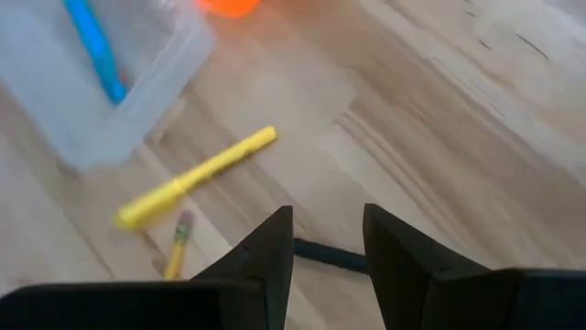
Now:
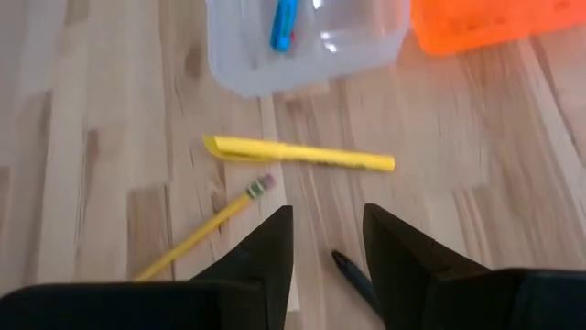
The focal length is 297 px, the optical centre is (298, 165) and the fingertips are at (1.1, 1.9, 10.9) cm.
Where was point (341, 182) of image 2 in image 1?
[245, 176]
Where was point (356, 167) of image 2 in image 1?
[245, 156]
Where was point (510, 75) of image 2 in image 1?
out of view
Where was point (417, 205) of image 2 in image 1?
[315, 153]
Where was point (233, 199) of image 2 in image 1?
[169, 253]
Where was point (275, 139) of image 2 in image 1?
[169, 178]
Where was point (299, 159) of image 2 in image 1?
[198, 181]
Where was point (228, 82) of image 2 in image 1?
[94, 160]
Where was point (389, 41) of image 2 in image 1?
[190, 31]
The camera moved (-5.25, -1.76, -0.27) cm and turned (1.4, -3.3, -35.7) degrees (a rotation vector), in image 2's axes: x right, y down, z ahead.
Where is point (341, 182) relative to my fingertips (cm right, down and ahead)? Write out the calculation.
Match in image 1: (245, 176)
Lens distortion: small
Without the rotation = (245, 176) rotated by (-1.4, 3.3, 35.7) degrees = (263, 155)
Disparity in x = 263 - 341 = -78 px
Pixels from centre = 263 - 298 = -35 px
Depth = (focal length * move right - pixels from centre * move ahead) / disparity = (297 * (-5.25) - (-35) * (-0.27)) / (-78) = (-1559.25 - 9.45) / (-78) = -1568.7 / (-78) = 20.1 cm
Right of the camera = (x - centre x) * depth / focal length = (341 - 298) * 20.1 / 297 = 2.9 cm
Down from the camera = (y - centre y) * depth / focal length = (182 - 165) * 20.1 / 297 = 1.2 cm
From the fingertips = (right, down, depth) - fingertips = (2.9, 1.2, 20.1) - (1.1, 1.9, 10.9) = (1.8, -0.7, 9.2) cm
Is that point where the fingertips would close? no
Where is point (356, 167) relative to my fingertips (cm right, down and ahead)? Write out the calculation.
Match in image 1: (245, 156)
Lens distortion: small
Without the rotation = (245, 156) rotated by (-1.4, 3.3, 35.7) degrees = (274, 139)
Disparity in x = 274 - 356 = -82 px
Pixels from centre = 274 - 298 = -24 px
Depth = (focal length * move right - pixels from centre * move ahead) / disparity = (297 * (-5.25) - (-24) * (-0.27)) / (-82) = (-1559.25 - 6.48) / (-82) = -1565.73 / (-82) = 19.1 cm
Right of the camera = (x - centre x) * depth / focal length = (356 - 298) * 19.1 / 297 = 3.7 cm
Down from the camera = (y - centre y) * depth / focal length = (167 - 165) * 19.1 / 297 = 0.1 cm
From the fingertips = (right, down, depth) - fingertips = (3.7, 0.1, 19.1) - (1.1, 1.9, 10.9) = (2.6, -1.8, 8.2) cm
Is that point where the fingertips would close? no
